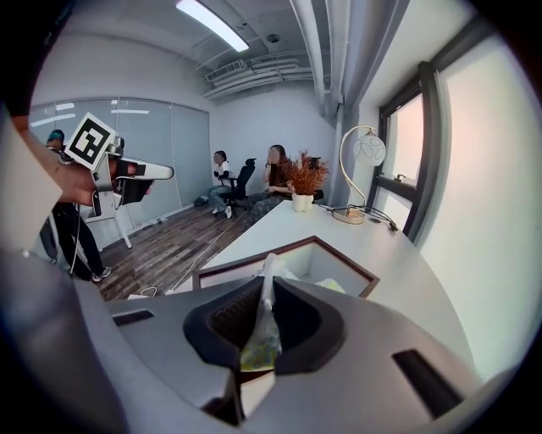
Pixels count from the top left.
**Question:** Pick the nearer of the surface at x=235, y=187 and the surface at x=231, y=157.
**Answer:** The surface at x=235, y=187

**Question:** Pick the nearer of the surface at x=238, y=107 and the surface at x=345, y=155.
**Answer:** The surface at x=345, y=155

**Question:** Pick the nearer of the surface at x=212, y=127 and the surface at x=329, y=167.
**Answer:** The surface at x=329, y=167

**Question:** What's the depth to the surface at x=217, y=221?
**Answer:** Approx. 7 feet

